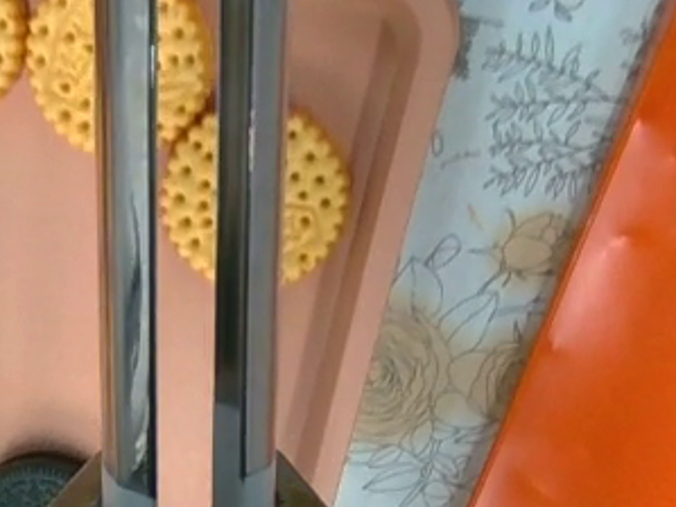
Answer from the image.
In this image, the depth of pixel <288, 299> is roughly 26 centimetres.
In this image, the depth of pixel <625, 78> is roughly 27 centimetres.
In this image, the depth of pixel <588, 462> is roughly 29 centimetres.
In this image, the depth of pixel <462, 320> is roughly 29 centimetres.
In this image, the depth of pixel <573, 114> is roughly 28 centimetres.
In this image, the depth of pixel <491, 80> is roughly 27 centimetres.
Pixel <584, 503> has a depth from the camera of 29 centimetres.
